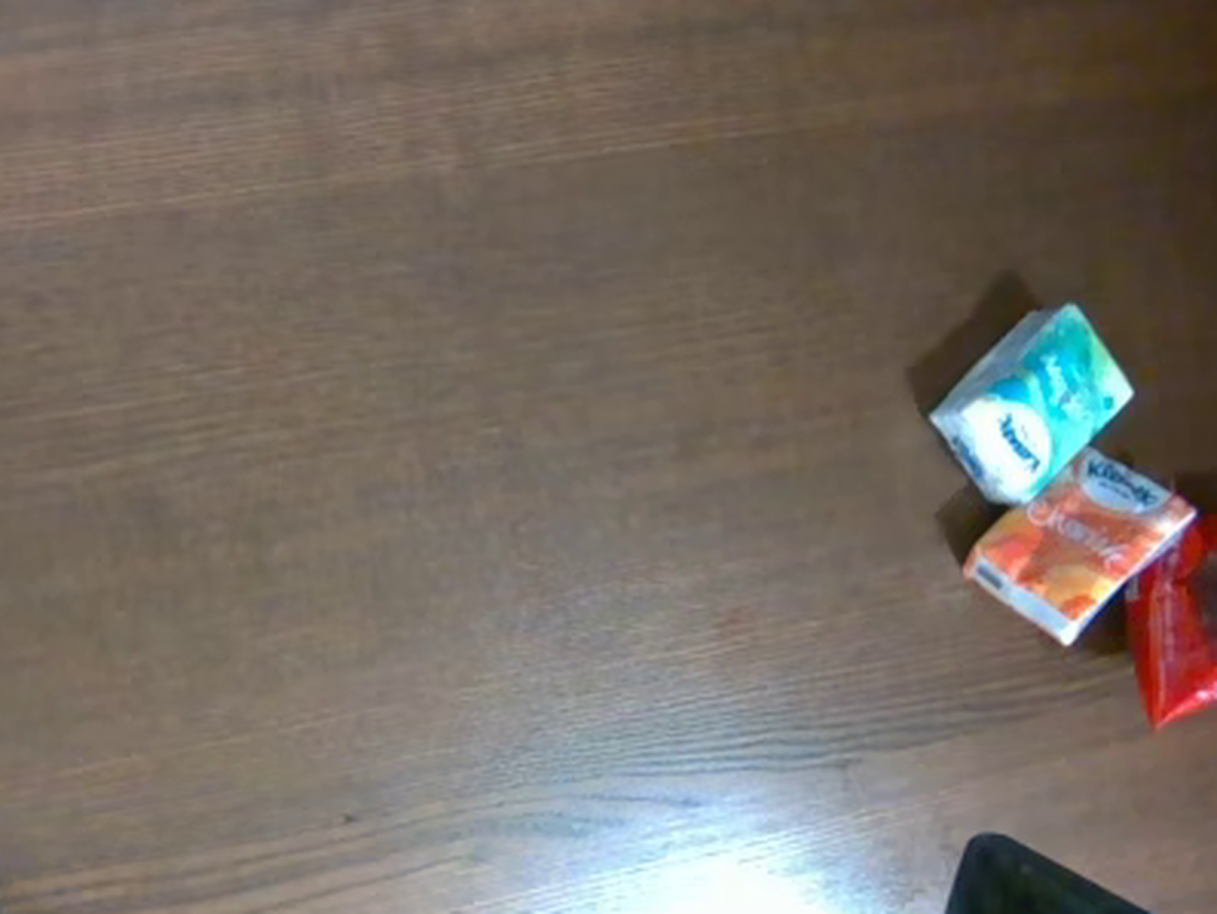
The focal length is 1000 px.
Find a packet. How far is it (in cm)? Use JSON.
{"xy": [1068, 545], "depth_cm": 41.4}
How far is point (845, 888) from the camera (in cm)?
42.8
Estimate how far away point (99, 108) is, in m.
0.38
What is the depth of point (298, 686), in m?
0.39
